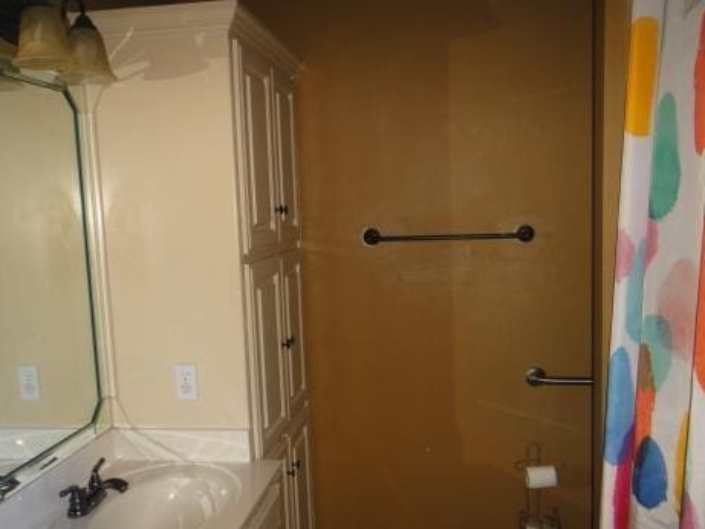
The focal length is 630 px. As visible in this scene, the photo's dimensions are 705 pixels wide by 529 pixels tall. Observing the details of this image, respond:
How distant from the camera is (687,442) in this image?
3.78ft

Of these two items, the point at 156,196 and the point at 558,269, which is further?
the point at 558,269

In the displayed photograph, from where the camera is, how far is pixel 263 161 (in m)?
2.07

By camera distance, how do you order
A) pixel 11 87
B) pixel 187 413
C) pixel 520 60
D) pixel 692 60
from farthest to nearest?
1. pixel 520 60
2. pixel 187 413
3. pixel 11 87
4. pixel 692 60

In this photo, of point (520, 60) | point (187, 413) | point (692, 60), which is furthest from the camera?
point (520, 60)

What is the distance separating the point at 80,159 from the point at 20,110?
25 cm

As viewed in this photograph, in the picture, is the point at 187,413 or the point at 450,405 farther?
the point at 450,405

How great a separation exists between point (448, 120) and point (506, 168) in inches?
11.5

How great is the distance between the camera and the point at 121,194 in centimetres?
188

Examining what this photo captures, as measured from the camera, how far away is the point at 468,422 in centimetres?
253

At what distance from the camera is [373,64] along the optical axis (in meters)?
2.46

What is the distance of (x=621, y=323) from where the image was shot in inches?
51.1

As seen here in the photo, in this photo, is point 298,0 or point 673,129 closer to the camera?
point 673,129

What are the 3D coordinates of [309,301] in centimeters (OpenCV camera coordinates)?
(-18, 16, 258)

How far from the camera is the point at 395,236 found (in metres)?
2.50

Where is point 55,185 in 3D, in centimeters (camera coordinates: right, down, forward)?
(-84, -22, 179)

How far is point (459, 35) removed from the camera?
2.40m

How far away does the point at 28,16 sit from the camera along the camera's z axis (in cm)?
144

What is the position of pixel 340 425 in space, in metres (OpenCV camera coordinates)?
(-0.05, 0.68, 2.62)

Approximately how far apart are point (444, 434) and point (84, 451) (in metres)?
1.39

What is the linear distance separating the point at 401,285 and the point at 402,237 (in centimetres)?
19

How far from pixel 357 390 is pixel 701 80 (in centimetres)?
181

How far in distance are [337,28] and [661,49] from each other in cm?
149
